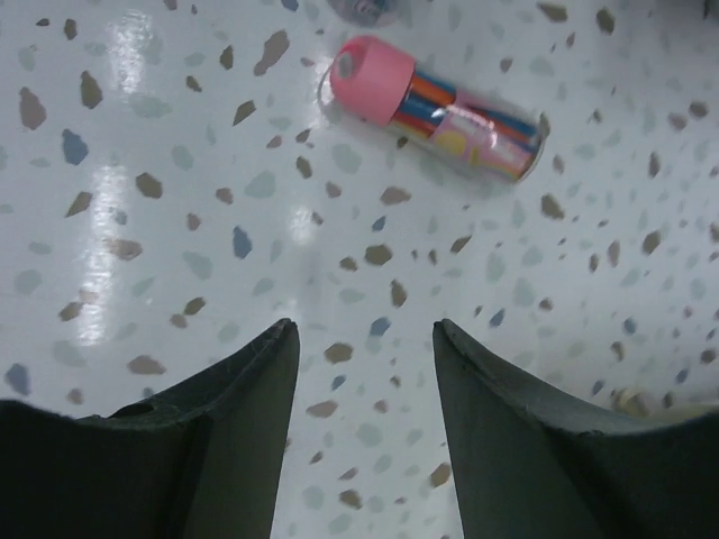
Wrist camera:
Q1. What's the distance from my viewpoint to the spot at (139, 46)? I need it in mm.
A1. About 243 millimetres

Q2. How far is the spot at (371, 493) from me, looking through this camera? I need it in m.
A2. About 0.322 metres

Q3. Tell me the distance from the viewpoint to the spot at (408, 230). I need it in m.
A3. About 0.301 metres

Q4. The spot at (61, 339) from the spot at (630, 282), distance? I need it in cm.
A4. About 40.8 centimetres

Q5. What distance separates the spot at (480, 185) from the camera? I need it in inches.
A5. About 12.2 inches

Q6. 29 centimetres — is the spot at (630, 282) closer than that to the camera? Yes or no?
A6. No

